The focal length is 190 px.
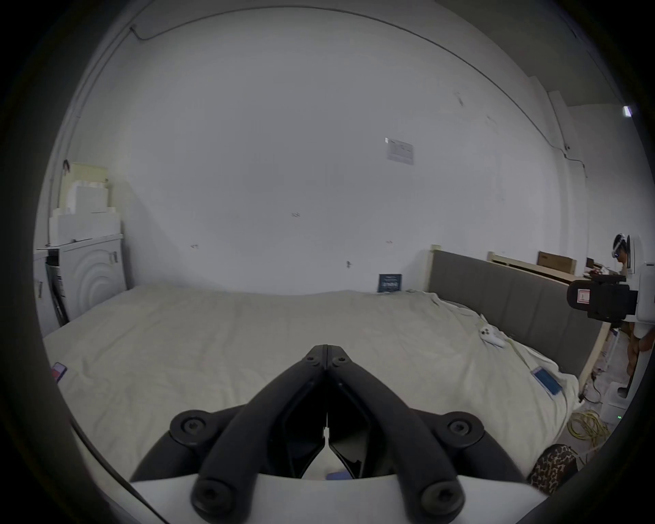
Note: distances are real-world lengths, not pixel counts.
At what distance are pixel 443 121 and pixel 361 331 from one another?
1718 mm

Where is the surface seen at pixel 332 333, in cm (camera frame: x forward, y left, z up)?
(71.5, -1.6, -27.3)

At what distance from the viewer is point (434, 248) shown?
121.6 centimetres

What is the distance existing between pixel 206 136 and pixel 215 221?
56.9 cm

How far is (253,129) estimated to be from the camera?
3.096 ft

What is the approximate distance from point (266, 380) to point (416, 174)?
1437 millimetres

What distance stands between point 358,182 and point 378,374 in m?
1.049

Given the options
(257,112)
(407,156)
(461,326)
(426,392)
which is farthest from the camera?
(407,156)

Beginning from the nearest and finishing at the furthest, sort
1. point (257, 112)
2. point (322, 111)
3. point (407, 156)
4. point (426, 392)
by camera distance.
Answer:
point (426, 392), point (257, 112), point (322, 111), point (407, 156)

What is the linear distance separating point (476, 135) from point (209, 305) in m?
2.476

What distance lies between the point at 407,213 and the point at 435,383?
108.1cm

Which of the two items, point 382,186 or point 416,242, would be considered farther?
point 416,242

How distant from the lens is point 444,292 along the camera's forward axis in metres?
1.063

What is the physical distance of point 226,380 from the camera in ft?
1.313

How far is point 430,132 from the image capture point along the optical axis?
1142 mm

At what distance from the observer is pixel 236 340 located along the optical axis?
0.587 m

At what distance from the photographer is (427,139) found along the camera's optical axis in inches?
45.22

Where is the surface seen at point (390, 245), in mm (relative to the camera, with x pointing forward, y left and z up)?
(1249, -414, 112)

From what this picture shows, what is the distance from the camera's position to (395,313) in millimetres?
900

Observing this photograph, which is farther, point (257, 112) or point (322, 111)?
point (322, 111)

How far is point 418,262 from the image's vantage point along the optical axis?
131.6 cm

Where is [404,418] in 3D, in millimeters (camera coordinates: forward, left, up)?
(47, -25, -52)

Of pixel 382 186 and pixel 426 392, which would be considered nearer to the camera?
pixel 426 392
